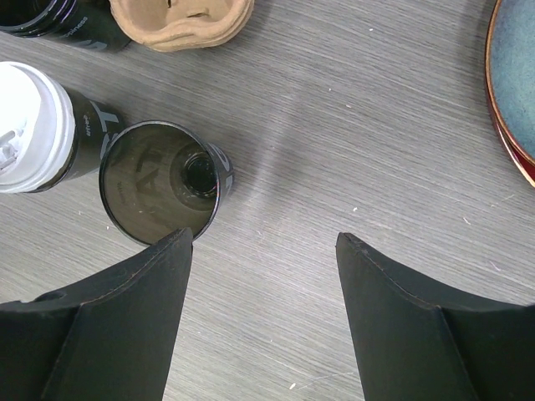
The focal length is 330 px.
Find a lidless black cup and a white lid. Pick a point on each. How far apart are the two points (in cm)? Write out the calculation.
Lidless black cup: at (165, 180), depth ~ 30.3 cm
White lid: at (36, 106), depth ~ 21.4 cm
Gap in the image plane ~ 7.2 cm
Depth gap = 30.3 - 21.4 = 8.9 cm
Total distance = sqrt(gap in the image plane**2 + depth gap**2) = sqrt(7.2**2 + 8.9**2) = 11.4 cm
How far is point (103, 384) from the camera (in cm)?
7.5
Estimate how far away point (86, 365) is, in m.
0.066
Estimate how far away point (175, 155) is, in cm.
30.6
